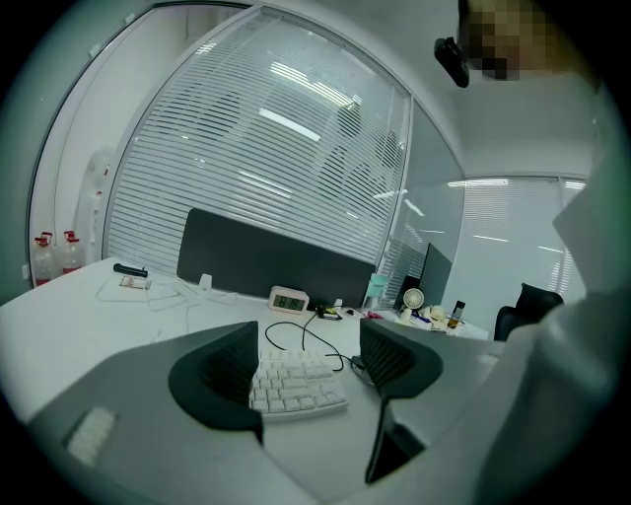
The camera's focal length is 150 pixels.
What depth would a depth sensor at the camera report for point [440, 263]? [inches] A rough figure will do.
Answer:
33
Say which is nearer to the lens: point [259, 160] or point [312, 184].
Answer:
point [259, 160]
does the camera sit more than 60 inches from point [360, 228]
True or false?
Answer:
False.
